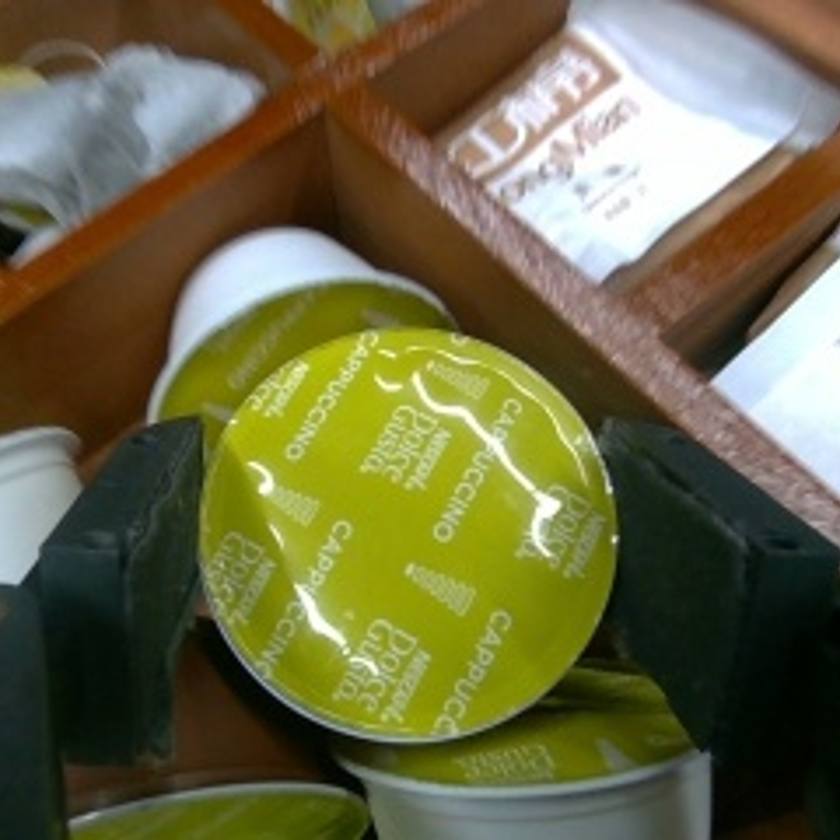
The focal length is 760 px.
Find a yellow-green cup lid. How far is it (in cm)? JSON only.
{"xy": [407, 530], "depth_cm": 8.3}
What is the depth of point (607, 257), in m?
0.121
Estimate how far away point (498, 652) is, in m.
0.087
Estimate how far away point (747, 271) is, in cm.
10.6
